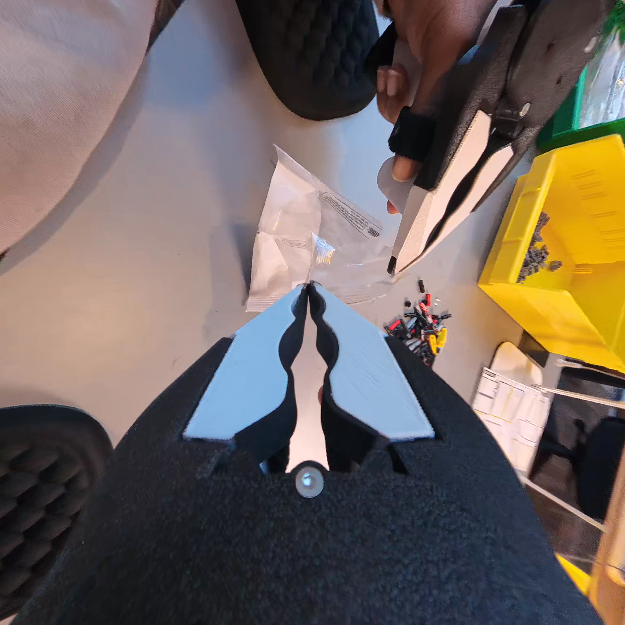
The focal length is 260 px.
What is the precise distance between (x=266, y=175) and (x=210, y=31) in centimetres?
10.5

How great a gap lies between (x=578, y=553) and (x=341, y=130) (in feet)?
13.552

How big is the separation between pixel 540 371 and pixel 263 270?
555 mm

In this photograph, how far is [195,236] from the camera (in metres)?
0.206

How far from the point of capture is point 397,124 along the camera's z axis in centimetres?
15.5

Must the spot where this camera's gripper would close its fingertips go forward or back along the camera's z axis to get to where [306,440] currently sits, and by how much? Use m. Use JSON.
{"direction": "forward", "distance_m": 0.114}

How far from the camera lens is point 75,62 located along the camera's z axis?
0.420 ft

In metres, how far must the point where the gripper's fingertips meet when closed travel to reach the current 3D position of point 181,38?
0.210

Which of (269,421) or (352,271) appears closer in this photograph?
(269,421)

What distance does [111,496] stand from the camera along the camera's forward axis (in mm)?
53

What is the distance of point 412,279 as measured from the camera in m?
0.317

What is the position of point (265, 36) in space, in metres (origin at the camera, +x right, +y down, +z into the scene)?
(-0.036, -0.213, 0.202)

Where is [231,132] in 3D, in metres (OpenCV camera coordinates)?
(-0.065, -0.145, 0.211)

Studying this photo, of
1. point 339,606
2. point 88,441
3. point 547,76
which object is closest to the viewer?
point 339,606

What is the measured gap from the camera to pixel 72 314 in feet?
0.576

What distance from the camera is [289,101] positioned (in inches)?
8.79

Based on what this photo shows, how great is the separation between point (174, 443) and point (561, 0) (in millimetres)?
216

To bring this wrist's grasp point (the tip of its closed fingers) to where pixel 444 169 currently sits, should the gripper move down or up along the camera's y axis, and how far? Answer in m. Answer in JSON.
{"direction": "up", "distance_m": 0.063}

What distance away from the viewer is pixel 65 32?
121 mm

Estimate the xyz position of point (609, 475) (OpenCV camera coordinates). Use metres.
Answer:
(1.524, 0.838, 1.347)

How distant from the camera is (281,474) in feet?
0.174

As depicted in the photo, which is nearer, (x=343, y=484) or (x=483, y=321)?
(x=343, y=484)

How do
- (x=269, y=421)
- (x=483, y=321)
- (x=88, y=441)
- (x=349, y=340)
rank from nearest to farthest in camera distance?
(x=269, y=421) < (x=349, y=340) < (x=88, y=441) < (x=483, y=321)

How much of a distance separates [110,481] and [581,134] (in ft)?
1.941

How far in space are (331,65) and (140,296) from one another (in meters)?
0.246

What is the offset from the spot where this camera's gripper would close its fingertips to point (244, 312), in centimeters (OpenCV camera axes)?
(-5.9, 1.4, 7.5)

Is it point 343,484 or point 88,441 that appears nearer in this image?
point 343,484
